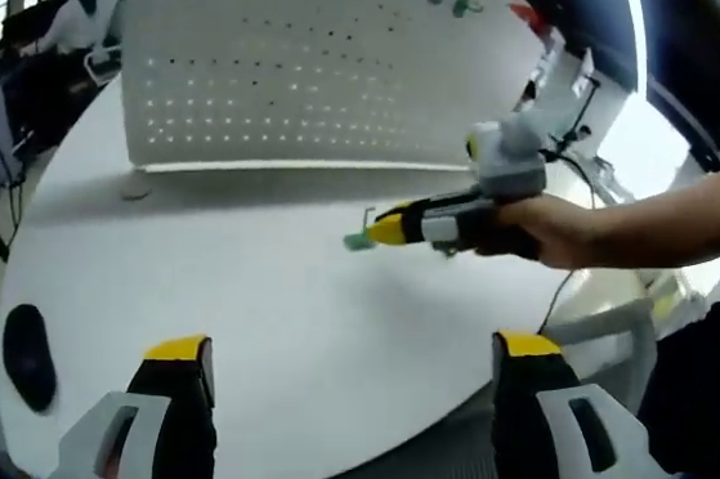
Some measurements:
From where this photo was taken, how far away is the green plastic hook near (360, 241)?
33.4 centimeters
